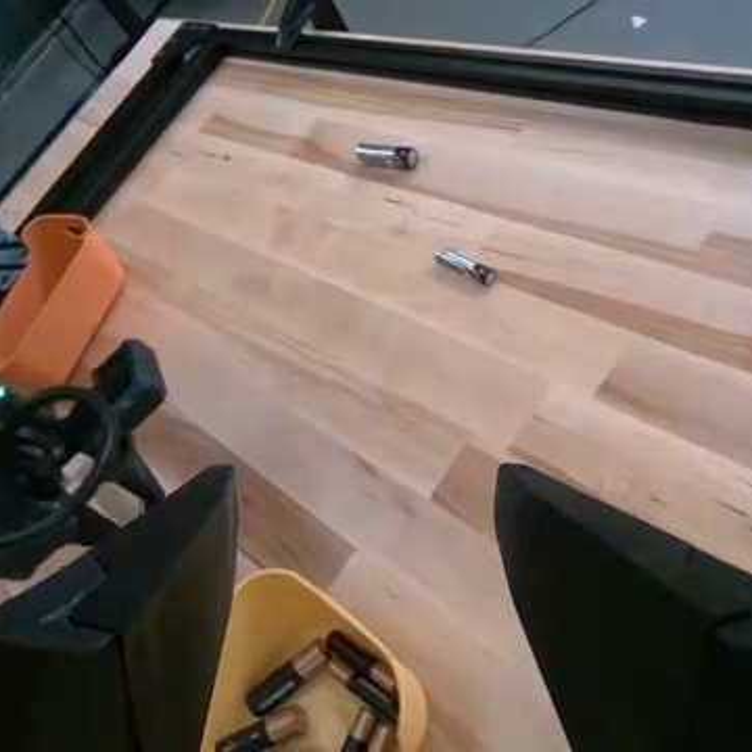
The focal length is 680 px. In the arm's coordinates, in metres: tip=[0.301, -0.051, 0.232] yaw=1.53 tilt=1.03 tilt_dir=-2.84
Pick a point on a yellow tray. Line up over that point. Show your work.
Yellow tray: at (287, 615)
Where the gripper would land: (616, 696)
Offset right in the picture ≈ -0.140 m
Offset up in the picture ≈ 0.042 m
Picture right, in the arm's axes = (cos(yaw), sin(yaw)) = (cos(1.53), sin(1.53)) = (0.041, 0.999)
Picture up, in the arm's axes = (-sin(yaw), cos(yaw)) = (-0.999, 0.041)
Move = offset right · picture right + offset up · picture up = -0.140 · (0.041, 0.999) + 0.042 · (-0.999, 0.041) = (-0.048, -0.138) m
Target = tip + move = (0.301, -0.051) + (-0.048, -0.138) = (0.253, -0.189) m
Distance to move = √((-0.048)² + (-0.138)²) = 0.146 m
Already lined up (within 0.02 m)? 0.146 ≥ 0.02, so no
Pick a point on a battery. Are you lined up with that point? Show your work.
Battery: at (379, 155)
Where the gripper would land: (616, 696)
Offset right in the picture ≈ -0.077 m
Offset up in the picture ≈ 0.370 m
Picture right, in the arm's axes = (cos(yaw), sin(yaw)) = (cos(1.53), sin(1.53)) = (0.041, 0.999)
Picture up, in the arm's axes = (-sin(yaw), cos(yaw)) = (-0.999, 0.041)
Move = offset right · picture right + offset up · picture up = -0.077 · (0.041, 0.999) + 0.370 · (-0.999, 0.041) = (-0.373, -0.062) m
Target = tip + move = (0.301, -0.051) + (-0.373, -0.062) = (-0.072, -0.113) m
Distance to move = √((-0.373)² + (-0.062)²) = 0.378 m
Lined up (within 0.02 m)? 0.378 ≥ 0.02, so no
